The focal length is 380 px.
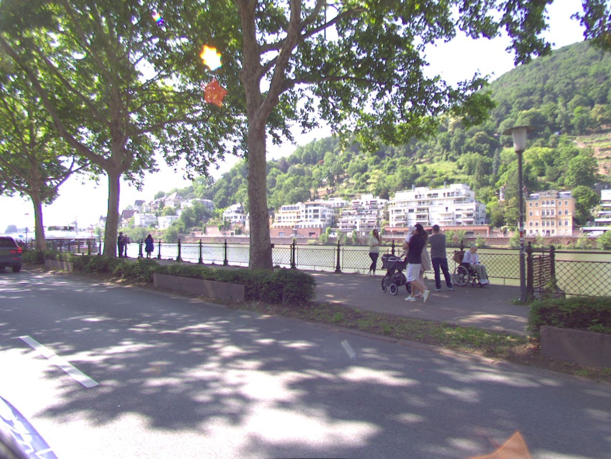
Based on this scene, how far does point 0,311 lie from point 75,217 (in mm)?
73548

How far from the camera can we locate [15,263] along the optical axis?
1684cm

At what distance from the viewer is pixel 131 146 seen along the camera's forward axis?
85.2ft

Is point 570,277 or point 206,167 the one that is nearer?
point 570,277

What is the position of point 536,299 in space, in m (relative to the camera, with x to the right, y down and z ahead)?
(4.96, 1.46, 8.07)

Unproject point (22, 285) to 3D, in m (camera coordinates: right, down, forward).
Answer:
(-9.22, 1.78, 12.66)

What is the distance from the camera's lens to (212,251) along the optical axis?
19.9m

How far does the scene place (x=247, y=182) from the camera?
1167cm

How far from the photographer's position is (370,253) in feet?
45.3

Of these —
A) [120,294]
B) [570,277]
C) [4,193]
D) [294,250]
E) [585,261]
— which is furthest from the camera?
[4,193]

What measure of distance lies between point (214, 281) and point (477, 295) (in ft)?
21.4

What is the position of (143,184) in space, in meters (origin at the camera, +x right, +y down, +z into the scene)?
(-15.07, -4.07, 35.91)

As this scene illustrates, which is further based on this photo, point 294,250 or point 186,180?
point 186,180

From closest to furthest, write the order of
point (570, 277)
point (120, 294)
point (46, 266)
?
point (570, 277) < point (120, 294) < point (46, 266)

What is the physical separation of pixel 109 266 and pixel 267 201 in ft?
22.4

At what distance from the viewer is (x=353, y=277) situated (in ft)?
43.8

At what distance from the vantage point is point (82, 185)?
36407mm

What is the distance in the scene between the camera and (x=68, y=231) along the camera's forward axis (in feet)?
261

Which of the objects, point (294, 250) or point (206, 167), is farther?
point (206, 167)

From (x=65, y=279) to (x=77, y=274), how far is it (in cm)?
98

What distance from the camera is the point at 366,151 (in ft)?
60.6

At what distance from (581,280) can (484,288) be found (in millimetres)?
2794

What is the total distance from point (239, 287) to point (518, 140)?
6.90m
